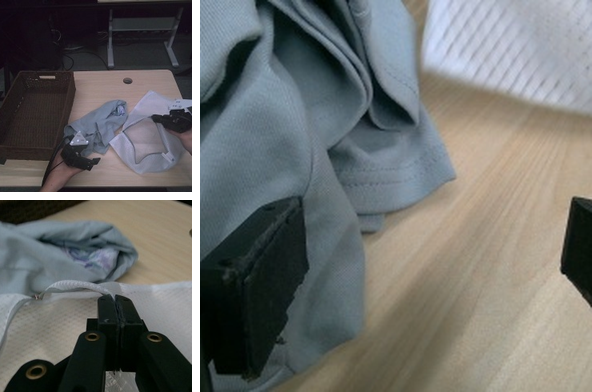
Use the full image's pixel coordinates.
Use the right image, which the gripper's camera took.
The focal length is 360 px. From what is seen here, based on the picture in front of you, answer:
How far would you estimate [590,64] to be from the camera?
0.17 metres

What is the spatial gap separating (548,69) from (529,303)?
112 mm

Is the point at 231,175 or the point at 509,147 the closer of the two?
the point at 231,175

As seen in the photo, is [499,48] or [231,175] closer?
[231,175]

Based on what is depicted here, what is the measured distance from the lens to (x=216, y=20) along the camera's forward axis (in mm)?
94

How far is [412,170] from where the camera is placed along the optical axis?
150 millimetres

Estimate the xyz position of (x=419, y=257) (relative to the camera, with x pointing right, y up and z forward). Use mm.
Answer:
(9, -24, 140)

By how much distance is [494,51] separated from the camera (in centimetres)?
16.7

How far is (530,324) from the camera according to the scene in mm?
135

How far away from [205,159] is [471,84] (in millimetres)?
132

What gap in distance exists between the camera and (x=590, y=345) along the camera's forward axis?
0.440ft

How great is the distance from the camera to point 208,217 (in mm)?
85

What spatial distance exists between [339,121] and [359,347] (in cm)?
7.9

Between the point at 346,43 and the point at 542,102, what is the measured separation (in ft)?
0.36

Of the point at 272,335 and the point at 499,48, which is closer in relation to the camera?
the point at 272,335

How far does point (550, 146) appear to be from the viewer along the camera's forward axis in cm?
17.4

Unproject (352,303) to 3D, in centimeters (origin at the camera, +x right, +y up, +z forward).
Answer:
(-1.2, -3.1, 10.3)

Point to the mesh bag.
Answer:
[581, 56]
